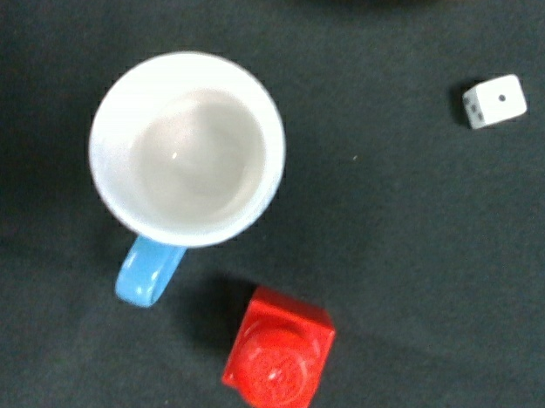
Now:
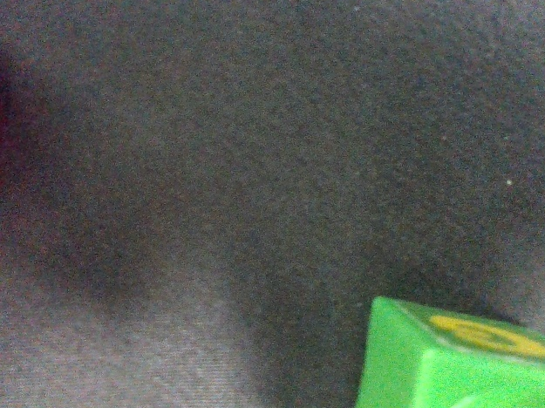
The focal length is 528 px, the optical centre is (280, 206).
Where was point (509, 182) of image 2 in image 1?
[165, 403]
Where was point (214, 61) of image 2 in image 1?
[17, 390]
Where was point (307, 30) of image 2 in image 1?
[54, 363]
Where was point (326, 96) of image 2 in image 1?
[72, 390]
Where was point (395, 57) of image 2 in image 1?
[97, 363]
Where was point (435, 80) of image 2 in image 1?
[118, 368]
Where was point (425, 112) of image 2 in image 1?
[118, 384]
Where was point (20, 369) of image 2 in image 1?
out of view
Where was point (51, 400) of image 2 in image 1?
out of view
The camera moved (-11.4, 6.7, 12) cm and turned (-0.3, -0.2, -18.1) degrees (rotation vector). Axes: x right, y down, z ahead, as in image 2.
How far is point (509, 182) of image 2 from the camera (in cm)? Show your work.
Same point in image 1: (165, 403)
Lens distortion: small
Corrected for the turn = (165, 403) rotated by (0.3, 0.2, 18.1) degrees = (112, 355)
Parallax in x = 112 − 509 = -397 px
Pixels from centre = 112 − 280 = -168 px
Depth = (focal length × move right − pixels from centre × move ahead) / parallax = (528 × (-11.4) − (-168) × 12) / (-397) = (-6019.2 − (-2016)) / (-397) = -4003.2 / (-397) = 10.1 cm
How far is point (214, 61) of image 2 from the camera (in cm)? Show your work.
Same point in image 1: (17, 390)
Lens distortion: small
Corrected for the turn = (17, 390) rotated by (0.3, 0.2, 18.1) degrees = (-24, 296)
Parallax in x = -24 − 214 = -238 px
Pixels from centre = -24 − 280 = -304 px
Depth = (focal length × move right − pixels from centre × move ahead) / parallax = (528 × (-11.4) − (-304) × 12) / (-238) = (-6019.2 − (-3648)) / (-238) = -2371.2 / (-238) = 10.0 cm
